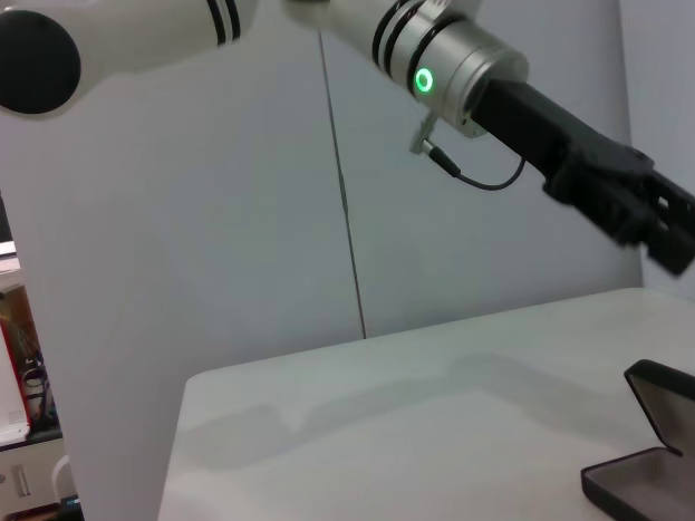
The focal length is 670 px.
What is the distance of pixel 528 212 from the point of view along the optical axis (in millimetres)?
867

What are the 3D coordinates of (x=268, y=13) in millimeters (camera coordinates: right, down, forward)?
(-90, -280, 772)

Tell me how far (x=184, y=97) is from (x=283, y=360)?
1.073ft

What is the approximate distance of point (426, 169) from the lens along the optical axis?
83.7 cm

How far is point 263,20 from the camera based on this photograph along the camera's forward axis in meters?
0.773

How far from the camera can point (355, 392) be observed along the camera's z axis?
67.5 cm

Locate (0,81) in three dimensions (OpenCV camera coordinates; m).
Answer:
(-0.198, -0.102, 0.391)

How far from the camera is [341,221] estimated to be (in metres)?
0.837

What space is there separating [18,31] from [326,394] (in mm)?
426

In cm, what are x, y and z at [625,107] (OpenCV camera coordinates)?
(35.0, -19.3, 85.5)

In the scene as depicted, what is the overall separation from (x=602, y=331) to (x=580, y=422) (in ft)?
0.779

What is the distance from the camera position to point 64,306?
0.815 meters

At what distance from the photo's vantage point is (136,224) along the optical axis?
0.807 m

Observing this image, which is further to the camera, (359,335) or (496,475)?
(359,335)

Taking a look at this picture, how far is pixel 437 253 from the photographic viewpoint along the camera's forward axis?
0.861 metres

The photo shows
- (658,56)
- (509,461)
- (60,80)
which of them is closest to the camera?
(60,80)

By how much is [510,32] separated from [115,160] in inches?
19.33

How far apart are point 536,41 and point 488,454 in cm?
53.1

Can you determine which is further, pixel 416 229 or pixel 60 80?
pixel 416 229

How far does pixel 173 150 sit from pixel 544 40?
1.526ft

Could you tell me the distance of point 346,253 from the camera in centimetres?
84.6

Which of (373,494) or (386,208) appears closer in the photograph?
(373,494)

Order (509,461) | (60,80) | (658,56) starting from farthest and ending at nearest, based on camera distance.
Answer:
1. (658,56)
2. (509,461)
3. (60,80)
